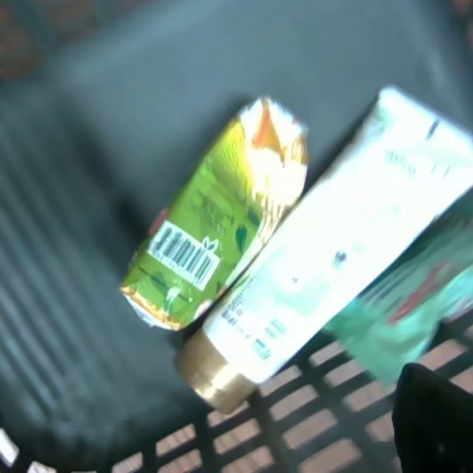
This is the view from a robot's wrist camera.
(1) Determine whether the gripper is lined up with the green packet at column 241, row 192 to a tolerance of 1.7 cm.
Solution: no
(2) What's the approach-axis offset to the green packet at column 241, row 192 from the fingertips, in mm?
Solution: about 153 mm
